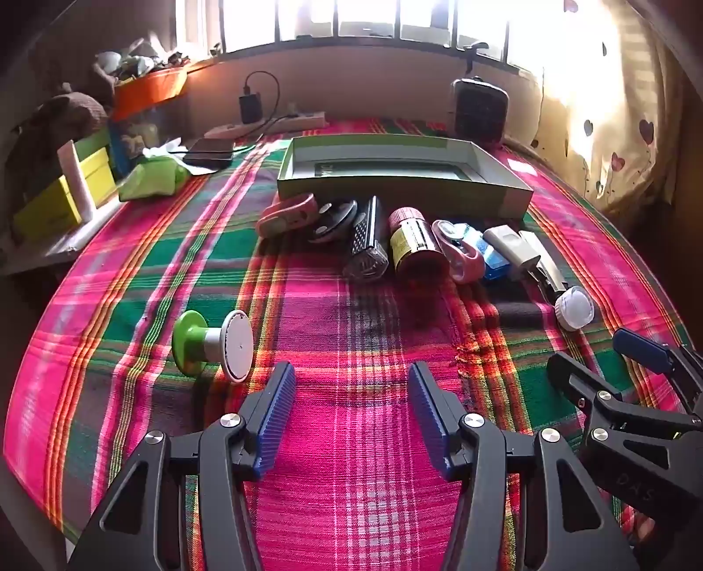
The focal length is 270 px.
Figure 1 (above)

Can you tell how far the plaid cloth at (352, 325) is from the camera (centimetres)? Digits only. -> 14.7
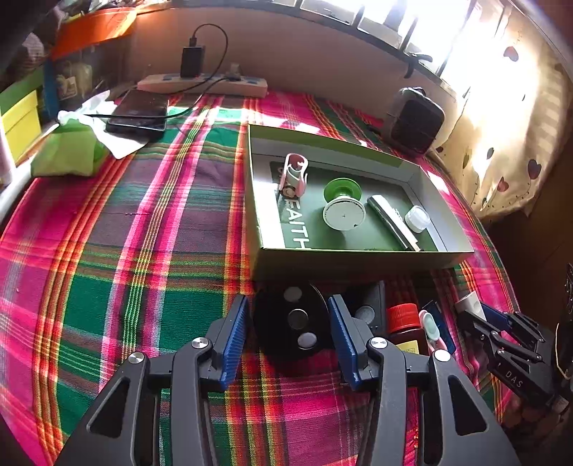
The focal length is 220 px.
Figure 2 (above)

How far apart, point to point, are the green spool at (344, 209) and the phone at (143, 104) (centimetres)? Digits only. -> 29.6
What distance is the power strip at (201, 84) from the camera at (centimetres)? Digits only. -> 29.7
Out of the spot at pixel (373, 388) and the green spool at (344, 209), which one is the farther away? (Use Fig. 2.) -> green spool at (344, 209)
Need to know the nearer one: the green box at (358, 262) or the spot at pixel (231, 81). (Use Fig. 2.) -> green box at (358, 262)
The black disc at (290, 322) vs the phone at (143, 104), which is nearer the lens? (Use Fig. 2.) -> black disc
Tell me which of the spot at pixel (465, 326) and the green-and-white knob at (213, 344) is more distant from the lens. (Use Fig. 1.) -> spot at pixel (465, 326)
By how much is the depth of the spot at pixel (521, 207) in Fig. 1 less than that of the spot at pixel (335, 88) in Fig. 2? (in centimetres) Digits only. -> 21.8
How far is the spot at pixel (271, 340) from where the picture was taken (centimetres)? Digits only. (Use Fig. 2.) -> 10.9
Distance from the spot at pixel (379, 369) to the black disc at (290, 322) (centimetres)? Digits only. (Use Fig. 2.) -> 5.5
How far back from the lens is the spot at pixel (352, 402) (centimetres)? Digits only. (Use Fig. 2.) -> 10.6
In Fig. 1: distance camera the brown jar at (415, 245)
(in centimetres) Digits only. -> 14.6
